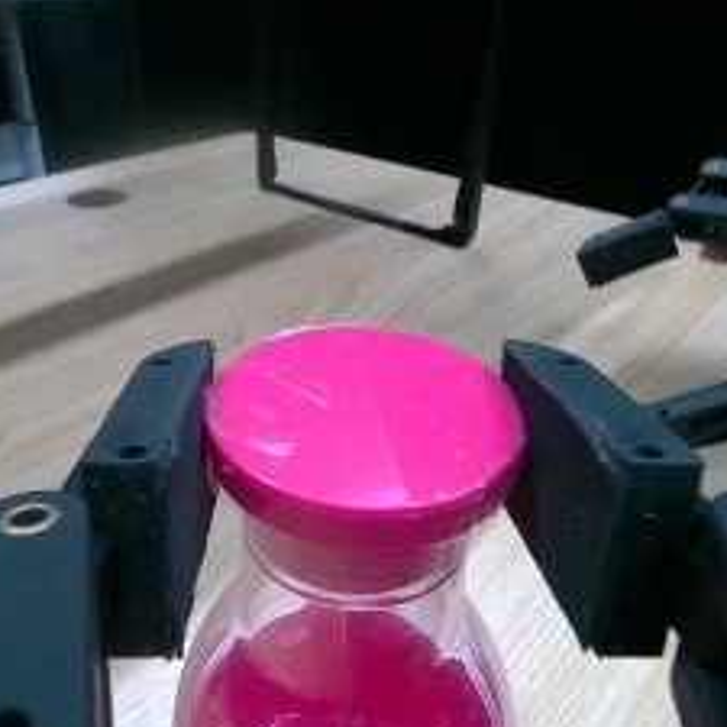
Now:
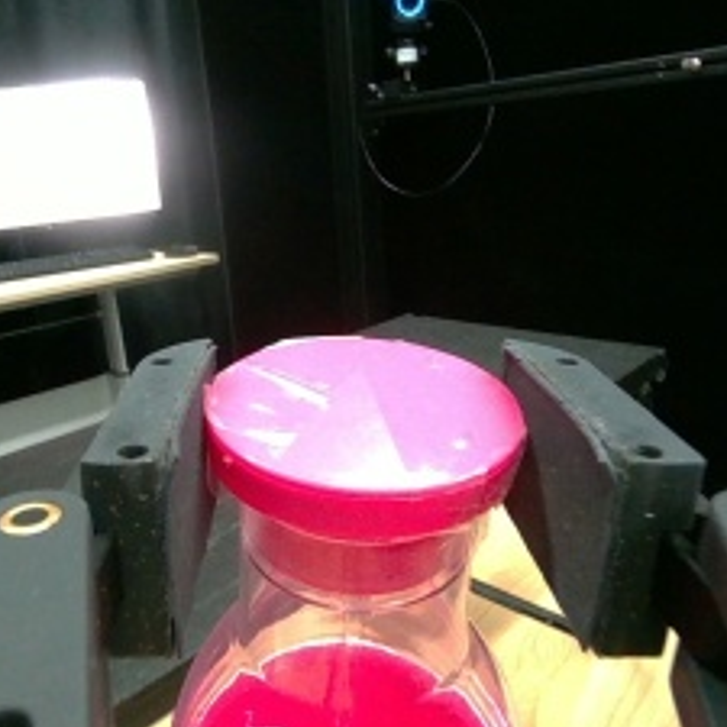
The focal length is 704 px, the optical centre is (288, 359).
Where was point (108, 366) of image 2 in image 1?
[13, 113]
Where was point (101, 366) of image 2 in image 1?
[6, 113]
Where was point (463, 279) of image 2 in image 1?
[394, 16]
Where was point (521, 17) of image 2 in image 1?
out of view
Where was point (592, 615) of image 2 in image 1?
on the gripper
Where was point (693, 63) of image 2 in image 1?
out of view
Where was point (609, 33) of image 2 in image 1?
out of view
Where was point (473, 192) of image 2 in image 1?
out of view
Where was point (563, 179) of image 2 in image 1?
out of view
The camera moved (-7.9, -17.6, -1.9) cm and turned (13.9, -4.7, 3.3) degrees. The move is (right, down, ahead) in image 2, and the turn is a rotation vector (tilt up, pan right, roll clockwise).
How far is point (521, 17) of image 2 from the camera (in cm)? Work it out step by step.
Match in image 1: out of view, so can't triangulate
Estimated depth: about 132.5 cm
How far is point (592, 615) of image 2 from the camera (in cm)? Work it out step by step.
Match in image 1: it moves with the camera, so can't triangulate
Estimated depth: about 7.7 cm
